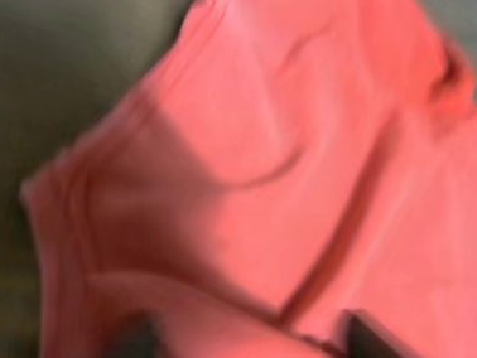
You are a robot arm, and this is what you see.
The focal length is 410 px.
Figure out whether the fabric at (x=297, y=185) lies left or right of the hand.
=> right
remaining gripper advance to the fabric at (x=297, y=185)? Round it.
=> 13cm
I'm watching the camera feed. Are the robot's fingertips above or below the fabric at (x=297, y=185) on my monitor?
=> below
